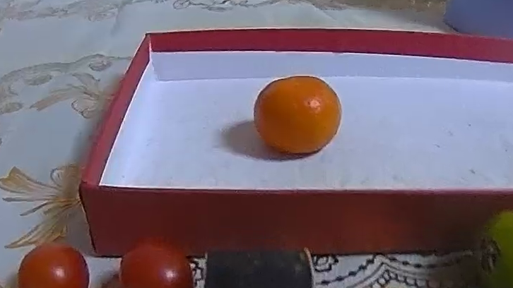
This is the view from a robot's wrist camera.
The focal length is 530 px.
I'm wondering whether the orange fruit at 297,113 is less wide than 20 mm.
No
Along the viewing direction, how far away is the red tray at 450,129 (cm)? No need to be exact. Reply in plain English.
The range from the camera to the red tray at 450,129 is 30 cm.
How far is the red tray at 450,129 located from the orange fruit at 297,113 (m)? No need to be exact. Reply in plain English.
The distance of the red tray at 450,129 from the orange fruit at 297,113 is about 0.11 m.
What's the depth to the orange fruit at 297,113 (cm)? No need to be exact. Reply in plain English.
The camera sees the orange fruit at 297,113 at a depth of 25 cm.
